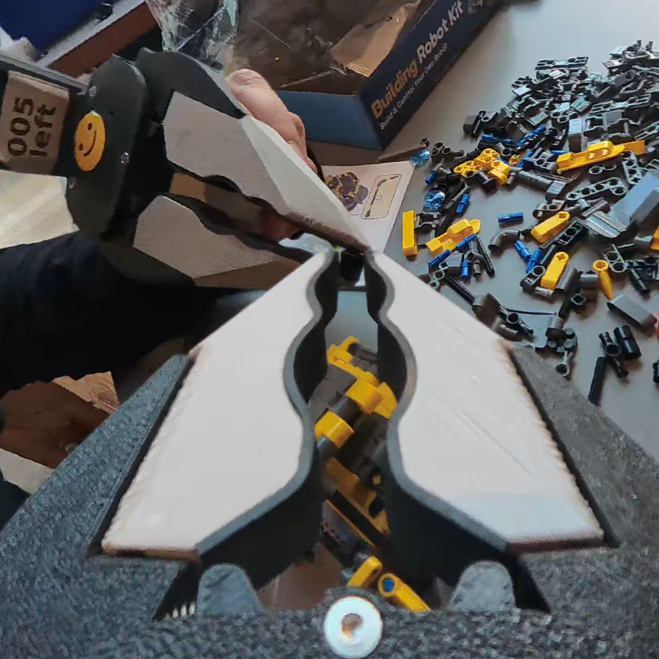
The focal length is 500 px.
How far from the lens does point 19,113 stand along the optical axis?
205 millimetres

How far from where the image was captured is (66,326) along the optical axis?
0.366m

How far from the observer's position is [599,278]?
9.97 inches

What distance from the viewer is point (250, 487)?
0.237ft

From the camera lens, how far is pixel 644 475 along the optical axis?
7.1 cm

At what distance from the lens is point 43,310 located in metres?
0.362

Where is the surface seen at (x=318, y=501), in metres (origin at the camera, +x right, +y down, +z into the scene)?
(-0.001, 0.027, 0.081)

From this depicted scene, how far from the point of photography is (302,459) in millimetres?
76

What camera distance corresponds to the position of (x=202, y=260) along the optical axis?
0.605 ft

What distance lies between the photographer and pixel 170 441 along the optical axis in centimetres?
8.0

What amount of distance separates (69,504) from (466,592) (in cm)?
5.3

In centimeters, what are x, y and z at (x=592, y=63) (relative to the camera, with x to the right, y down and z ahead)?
(20.2, -20.5, 36.5)

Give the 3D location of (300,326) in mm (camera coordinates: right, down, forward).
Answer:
(-6, -1, 103)
